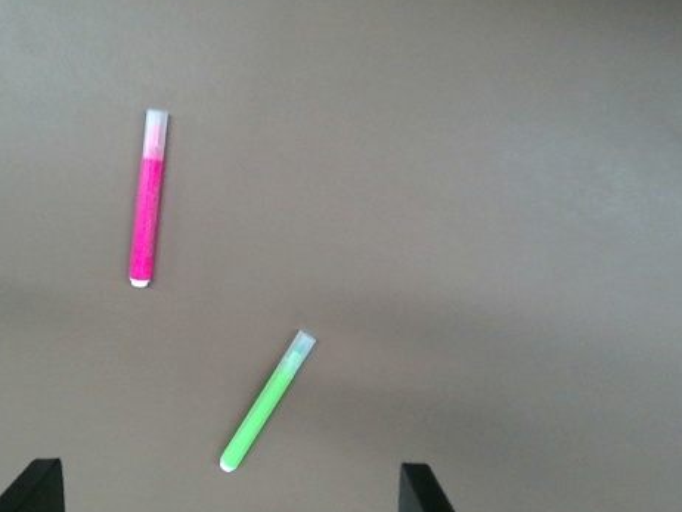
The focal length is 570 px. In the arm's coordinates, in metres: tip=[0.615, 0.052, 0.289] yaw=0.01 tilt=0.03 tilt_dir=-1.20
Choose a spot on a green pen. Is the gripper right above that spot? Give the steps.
Green pen: at (266, 400)
Spot straight below the gripper: (253, 291)
Gap right in the image ≈ 0.008 m
Gap up in the image ≈ -0.090 m
Image right, in the arm's axes = (cos(yaw), sin(yaw)) = (cos(0.01), sin(0.01)) = (1.000, 0.010)
Image up, in the arm's axes = (-sin(yaw), cos(yaw)) = (-0.010, 1.000)
Move = gap right * image right + gap up * image up = 0.008 * (1.000, 0.010) + (-0.090) * (-0.010, 1.000) = (0.009, -0.090) m
Target = tip + move = (0.615, 0.052) + (0.009, -0.090) = (0.624, -0.038) m
Distance to move = sqrt(0.009^2 + (-0.090)^2) = 0.090 m
Lined up (within 0.02 m)? 0.090 >= 0.02, so no
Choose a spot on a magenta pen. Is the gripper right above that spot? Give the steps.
Magenta pen: at (155, 130)
Spot straight below the gripper: (253, 291)
Gap right in the image ≈ -0.071 m
Gap up in the image ≈ 0.124 m
Image right, in the arm's axes = (cos(yaw), sin(yaw)) = (cos(0.01), sin(0.01)) = (1.000, 0.010)
Image up, in the arm's axes = (-sin(yaw), cos(yaw)) = (-0.010, 1.000)
Move = gap right * image right + gap up * image up = -0.071 * (1.000, 0.010) + 0.124 * (-0.010, 1.000) = (-0.072, 0.123) m
Target = tip + move = (0.615, 0.052) + (-0.072, 0.123) = (0.543, 0.175) m
Distance to move = sqrt((-0.072)^2 + 0.123^2) = 0.143 m
Lined up (within 0.02 m)? 0.143 >= 0.02, so no
